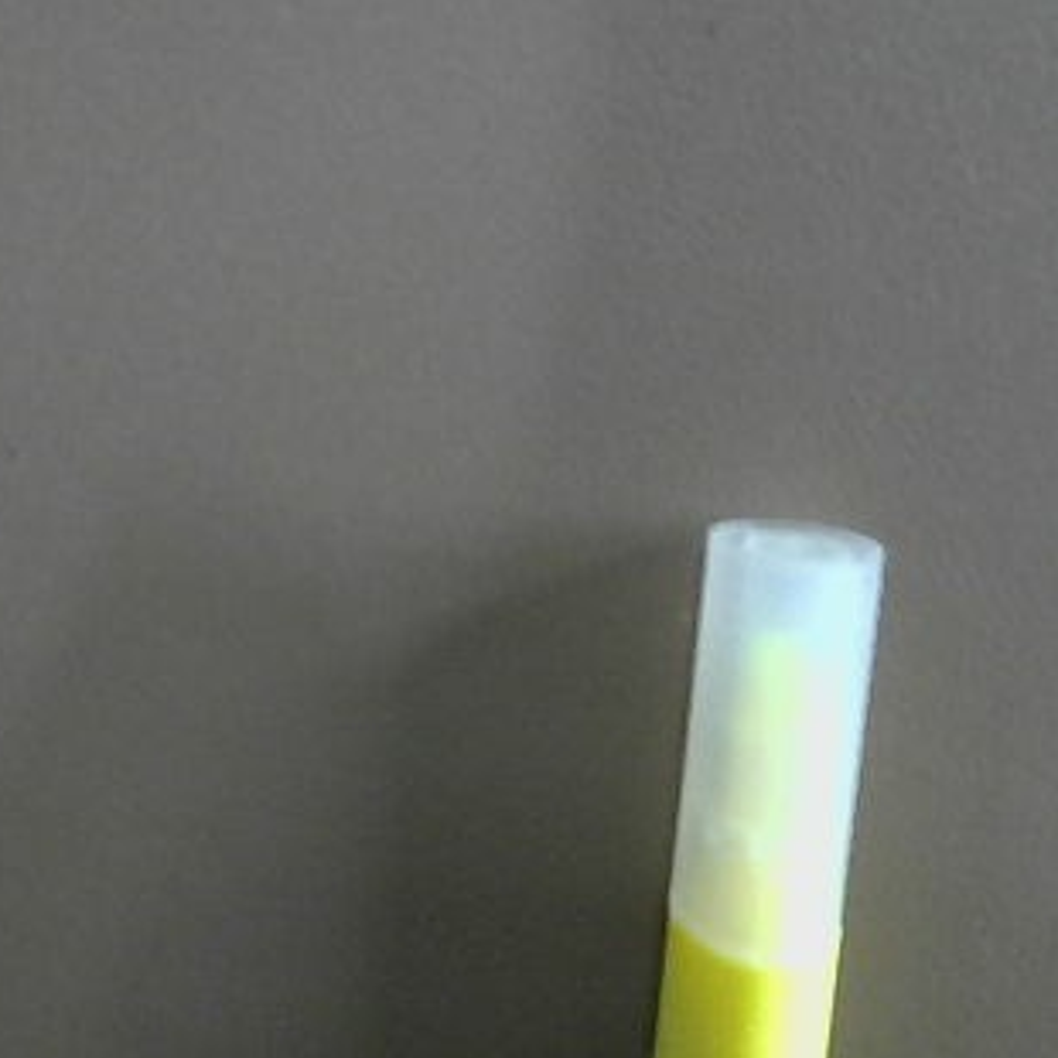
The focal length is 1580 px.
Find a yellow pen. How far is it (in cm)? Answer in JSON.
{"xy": [790, 588], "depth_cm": 13.6}
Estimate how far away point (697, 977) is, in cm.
13.8
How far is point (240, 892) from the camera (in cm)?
14.8
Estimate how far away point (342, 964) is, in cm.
14.9
